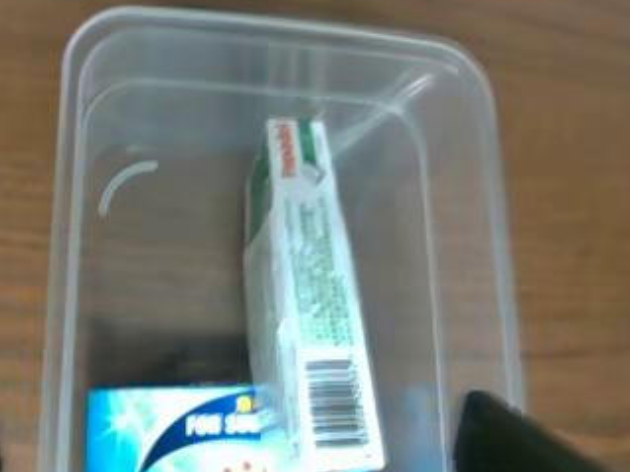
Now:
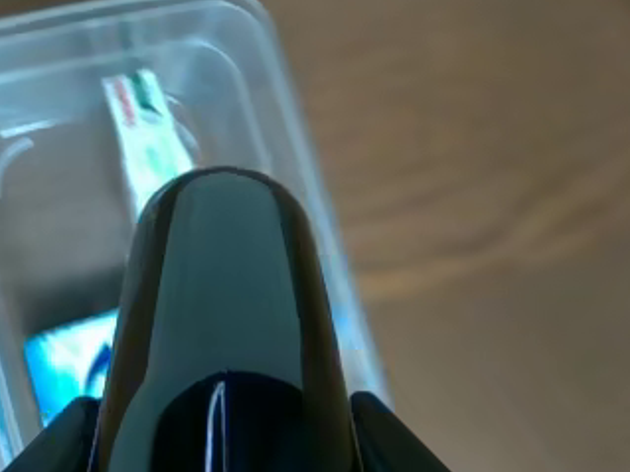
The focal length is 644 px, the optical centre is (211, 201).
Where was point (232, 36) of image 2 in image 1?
[434, 111]
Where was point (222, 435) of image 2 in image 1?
moved
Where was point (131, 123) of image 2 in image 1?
[288, 174]
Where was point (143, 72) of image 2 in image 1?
[314, 120]
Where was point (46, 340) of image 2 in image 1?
[117, 395]
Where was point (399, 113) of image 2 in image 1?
[558, 249]
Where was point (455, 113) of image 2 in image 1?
[619, 267]
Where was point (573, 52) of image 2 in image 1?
out of view
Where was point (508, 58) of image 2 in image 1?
out of view
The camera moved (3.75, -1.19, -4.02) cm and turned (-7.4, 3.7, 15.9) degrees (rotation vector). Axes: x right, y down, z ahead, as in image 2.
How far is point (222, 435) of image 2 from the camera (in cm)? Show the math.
In image 1: it moved, so can't triangulate
Depth ~ 6.6 cm
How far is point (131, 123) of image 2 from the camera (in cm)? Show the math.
In image 1: (288, 174)
Lens distortion: small
Corrected for the turn = (288, 174) rotated by (7.4, -3.7, -15.9) degrees = (225, 76)
Disparity in x = 225 - 131 = 94 px
Pixels from centre = 225 - 211 = 14 px
Depth = (focal length * move right - pixels from centre * move ahead) / disparity = (644 * 3.75 - 14 * (-4.02)) / 94 = (2415 - (-56.28)) / 94 = 2471.28 / 94 = 26.3 cm
